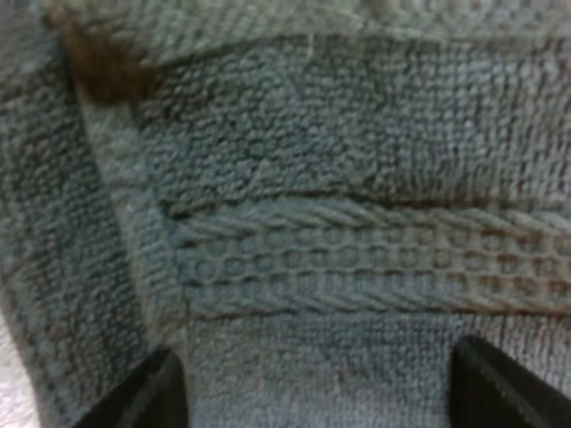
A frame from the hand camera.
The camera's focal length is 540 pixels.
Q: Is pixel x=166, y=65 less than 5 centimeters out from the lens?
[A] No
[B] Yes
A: A
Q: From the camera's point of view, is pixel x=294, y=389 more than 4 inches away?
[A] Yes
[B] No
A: A
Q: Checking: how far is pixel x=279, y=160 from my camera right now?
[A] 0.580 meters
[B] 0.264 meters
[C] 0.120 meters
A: C
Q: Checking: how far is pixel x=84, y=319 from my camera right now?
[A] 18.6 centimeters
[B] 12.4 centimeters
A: B
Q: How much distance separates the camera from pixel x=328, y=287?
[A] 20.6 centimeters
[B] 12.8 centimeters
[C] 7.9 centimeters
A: B
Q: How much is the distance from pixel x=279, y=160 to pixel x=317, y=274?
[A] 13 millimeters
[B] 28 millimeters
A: B
